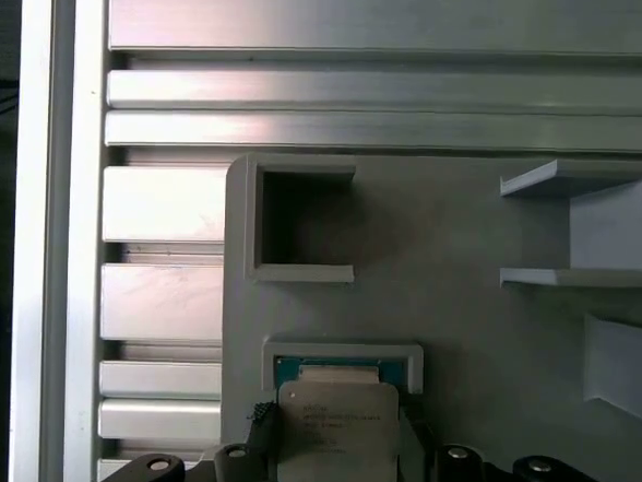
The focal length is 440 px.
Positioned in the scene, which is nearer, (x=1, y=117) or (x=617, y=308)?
(x=617, y=308)

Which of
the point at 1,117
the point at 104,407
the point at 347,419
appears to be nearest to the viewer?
the point at 347,419

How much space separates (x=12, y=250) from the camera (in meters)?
1.009

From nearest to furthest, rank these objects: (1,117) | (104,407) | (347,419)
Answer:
(347,419) → (104,407) → (1,117)

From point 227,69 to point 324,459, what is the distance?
157mm

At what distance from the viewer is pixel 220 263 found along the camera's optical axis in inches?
6.96

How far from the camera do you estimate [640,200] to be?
0.136 m

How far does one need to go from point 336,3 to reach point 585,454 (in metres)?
0.204

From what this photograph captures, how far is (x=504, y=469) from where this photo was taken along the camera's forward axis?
167 millimetres

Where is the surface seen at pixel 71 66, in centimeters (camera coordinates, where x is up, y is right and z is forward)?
(7.3, -10.5, 17.9)

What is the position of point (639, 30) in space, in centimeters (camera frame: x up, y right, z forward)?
(8.6, 13.0, 18.0)

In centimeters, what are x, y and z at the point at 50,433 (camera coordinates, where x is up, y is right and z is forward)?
(-7.9, -11.1, 17.2)

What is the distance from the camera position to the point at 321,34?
0.179m

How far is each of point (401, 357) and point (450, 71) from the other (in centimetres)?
11.7

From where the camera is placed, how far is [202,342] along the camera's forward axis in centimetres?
17.5

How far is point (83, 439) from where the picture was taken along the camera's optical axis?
17.2 cm

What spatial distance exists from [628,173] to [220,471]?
144mm

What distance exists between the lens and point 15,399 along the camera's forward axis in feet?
0.561

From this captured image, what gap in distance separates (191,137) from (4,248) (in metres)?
1.092

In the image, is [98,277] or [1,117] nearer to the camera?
[98,277]

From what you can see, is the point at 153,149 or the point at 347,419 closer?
the point at 347,419

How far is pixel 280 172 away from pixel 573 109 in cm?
12.7

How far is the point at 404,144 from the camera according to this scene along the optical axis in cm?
17.7
